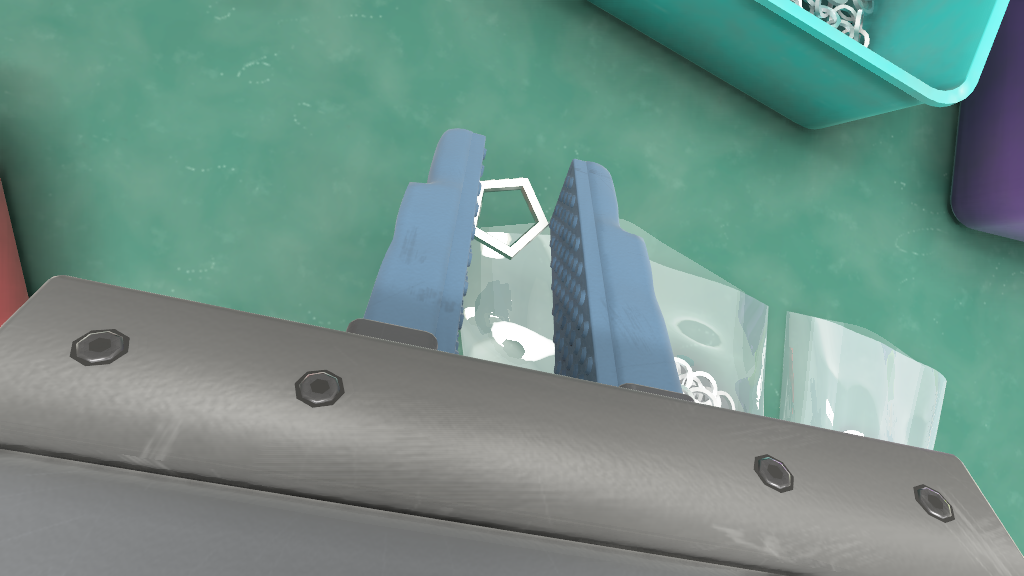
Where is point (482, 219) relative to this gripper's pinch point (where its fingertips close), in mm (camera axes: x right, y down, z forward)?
(-18, -10, 172)

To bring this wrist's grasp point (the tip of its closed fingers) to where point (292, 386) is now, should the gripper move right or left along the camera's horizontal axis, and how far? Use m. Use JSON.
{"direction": "left", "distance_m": 0.024}

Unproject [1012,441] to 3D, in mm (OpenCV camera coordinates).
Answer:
(309, 95, 365)

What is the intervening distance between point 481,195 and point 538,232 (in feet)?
0.057

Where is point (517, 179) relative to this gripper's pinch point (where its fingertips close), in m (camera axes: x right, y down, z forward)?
(0.000, -0.001, 0.004)

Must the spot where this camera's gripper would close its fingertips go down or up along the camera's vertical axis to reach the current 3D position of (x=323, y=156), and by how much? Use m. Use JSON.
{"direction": "up", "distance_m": 0.042}

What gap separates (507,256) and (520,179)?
0.067 ft

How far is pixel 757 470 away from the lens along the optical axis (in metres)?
0.066

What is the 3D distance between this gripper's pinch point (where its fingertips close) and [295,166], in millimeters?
199

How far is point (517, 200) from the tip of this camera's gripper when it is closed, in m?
0.178

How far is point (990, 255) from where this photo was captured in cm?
37.4

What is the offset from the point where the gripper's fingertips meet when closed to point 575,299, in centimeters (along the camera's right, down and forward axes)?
(1.0, 3.0, -3.8)

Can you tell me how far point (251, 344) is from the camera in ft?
0.201

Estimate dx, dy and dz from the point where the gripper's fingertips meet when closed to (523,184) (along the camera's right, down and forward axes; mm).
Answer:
(1, 0, 4)

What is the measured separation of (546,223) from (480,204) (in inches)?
0.70

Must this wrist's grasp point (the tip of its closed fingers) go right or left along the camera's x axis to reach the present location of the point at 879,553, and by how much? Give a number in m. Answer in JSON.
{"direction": "right", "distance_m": 0.037}

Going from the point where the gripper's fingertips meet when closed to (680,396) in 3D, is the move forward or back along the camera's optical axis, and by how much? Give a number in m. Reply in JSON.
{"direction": "back", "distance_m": 0.062}

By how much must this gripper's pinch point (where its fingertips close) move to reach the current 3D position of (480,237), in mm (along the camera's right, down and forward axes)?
(-10, 14, 1)

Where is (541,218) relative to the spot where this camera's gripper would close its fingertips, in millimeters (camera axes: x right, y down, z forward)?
(6, 9, 4)

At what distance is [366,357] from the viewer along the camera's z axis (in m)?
0.064
